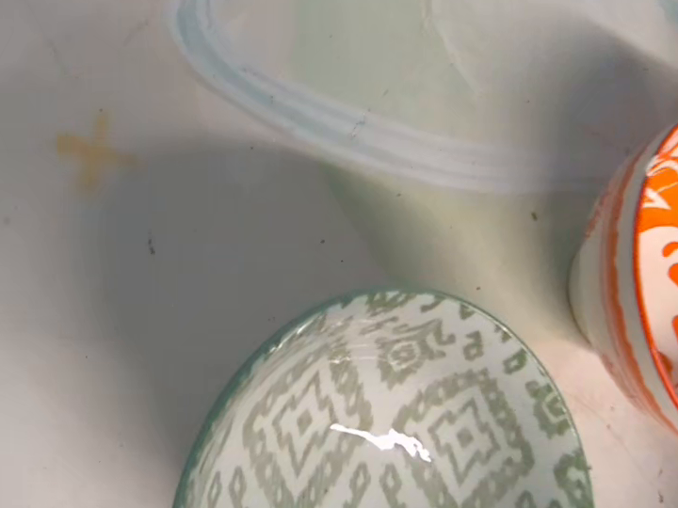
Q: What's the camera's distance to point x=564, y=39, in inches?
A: 10.7 in from the camera.
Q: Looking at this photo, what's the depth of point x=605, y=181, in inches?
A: Roughly 10.8 in.
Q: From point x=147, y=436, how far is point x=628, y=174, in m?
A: Straight line: 0.168 m.
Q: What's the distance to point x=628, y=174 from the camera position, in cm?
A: Its depth is about 20.6 cm.
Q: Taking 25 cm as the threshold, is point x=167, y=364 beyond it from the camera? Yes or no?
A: No
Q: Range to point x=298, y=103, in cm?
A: Its depth is about 21.7 cm.
